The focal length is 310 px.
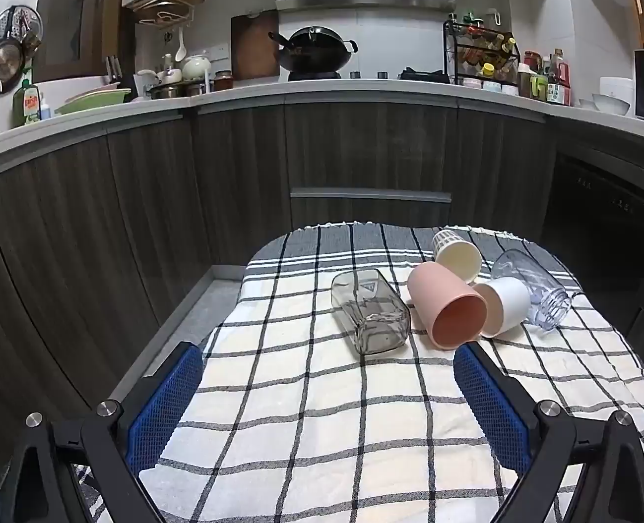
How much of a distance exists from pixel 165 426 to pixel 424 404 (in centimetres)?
24.8

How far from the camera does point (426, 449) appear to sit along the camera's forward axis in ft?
0.691

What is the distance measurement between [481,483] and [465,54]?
5.048 feet

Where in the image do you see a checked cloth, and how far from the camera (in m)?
(312, 417), 0.251 m

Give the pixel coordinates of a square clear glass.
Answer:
(371,313)

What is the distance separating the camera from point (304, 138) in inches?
39.03

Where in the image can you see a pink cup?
(446,311)

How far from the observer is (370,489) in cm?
18.4

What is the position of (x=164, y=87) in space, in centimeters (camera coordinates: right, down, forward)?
(-83.6, -91.6, 125.4)

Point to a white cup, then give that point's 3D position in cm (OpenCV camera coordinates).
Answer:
(505, 306), at (20.6, 5.1, 29.5)

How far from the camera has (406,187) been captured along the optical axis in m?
1.023

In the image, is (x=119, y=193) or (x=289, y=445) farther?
(x=119, y=193)

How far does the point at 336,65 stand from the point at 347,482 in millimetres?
1336

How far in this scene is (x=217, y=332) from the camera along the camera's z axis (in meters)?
0.356

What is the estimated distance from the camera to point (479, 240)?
0.559 m

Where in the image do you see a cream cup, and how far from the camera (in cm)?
(458, 254), 41.0 cm

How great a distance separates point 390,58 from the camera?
1245 millimetres

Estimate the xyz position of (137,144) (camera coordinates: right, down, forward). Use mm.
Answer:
(-557, -350, 745)

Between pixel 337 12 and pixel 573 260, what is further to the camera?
pixel 337 12

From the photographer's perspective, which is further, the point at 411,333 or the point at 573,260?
the point at 573,260

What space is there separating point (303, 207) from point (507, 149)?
31.06 inches

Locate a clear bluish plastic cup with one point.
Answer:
(533, 288)

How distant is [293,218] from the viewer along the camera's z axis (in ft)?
3.759
